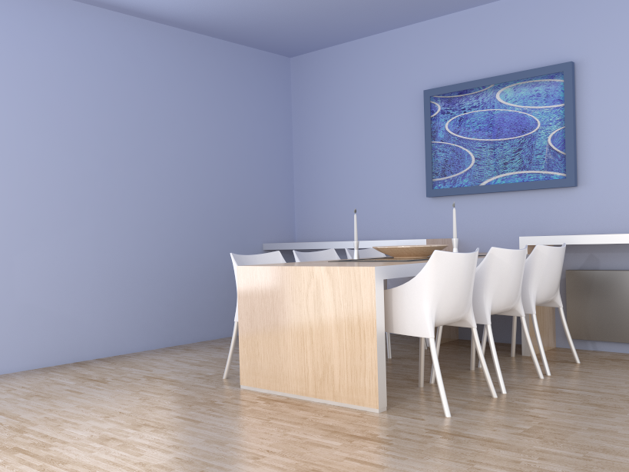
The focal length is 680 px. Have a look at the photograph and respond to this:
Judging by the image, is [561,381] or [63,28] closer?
[561,381]

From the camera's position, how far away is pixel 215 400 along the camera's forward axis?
3679 millimetres

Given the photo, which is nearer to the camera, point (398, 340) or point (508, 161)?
point (508, 161)

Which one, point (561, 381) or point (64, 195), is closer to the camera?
point (561, 381)

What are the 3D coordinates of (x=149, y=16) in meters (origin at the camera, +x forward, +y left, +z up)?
(5.52, 1.33, 1.77)

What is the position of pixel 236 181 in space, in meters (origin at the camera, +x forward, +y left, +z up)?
(6.30, 0.72, 0.51)

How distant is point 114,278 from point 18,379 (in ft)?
3.66

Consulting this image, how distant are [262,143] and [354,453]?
4.29 meters

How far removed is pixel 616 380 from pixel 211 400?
2.31 meters

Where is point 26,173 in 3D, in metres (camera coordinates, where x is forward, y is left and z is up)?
(4.81, 2.03, 0.44)

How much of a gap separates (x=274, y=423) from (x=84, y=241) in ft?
8.61

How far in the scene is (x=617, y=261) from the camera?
4.82m

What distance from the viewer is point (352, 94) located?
6.37 meters

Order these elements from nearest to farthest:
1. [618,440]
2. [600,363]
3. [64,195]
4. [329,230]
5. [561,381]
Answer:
[618,440] → [561,381] → [600,363] → [64,195] → [329,230]

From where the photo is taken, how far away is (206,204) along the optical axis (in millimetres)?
6024

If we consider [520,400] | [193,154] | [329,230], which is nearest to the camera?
[520,400]

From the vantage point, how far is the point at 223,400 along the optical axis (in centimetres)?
369

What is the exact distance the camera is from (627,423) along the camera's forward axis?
3.03 metres

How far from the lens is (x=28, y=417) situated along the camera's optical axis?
11.3 ft

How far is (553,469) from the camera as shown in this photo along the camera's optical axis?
2.46 metres

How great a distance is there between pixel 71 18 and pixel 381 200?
2.94 meters

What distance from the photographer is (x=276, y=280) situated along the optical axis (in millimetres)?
3771

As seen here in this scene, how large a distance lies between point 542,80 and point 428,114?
997mm
